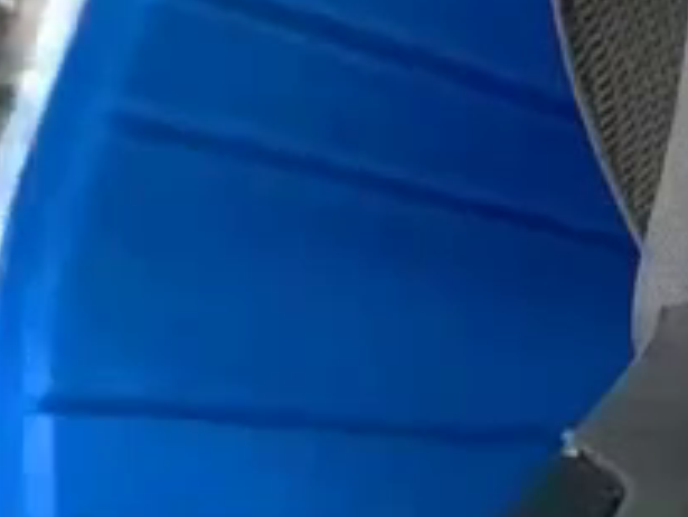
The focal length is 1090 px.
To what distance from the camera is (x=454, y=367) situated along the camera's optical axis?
0.259m

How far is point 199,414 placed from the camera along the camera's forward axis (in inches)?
9.29

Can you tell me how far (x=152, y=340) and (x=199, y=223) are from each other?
0.025 m

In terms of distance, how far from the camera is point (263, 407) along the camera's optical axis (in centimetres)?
24.0

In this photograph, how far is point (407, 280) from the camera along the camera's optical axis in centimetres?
25.6

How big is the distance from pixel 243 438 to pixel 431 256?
0.057 m

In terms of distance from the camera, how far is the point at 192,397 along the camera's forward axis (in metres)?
0.236

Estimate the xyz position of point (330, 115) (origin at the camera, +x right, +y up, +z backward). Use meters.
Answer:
(-0.002, 0.030, -0.232)

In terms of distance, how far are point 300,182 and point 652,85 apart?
0.117 meters

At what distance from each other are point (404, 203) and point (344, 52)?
4.0 centimetres

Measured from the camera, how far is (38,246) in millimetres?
240

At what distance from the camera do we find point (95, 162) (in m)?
0.233

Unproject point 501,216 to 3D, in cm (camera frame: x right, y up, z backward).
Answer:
(3.7, 1.0, -25.6)

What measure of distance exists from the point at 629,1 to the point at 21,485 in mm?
143

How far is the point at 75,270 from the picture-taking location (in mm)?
241

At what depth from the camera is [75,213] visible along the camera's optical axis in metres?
0.238

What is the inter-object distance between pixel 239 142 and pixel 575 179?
77 millimetres

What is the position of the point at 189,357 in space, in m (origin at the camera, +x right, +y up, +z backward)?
(-0.030, -0.020, -0.241)
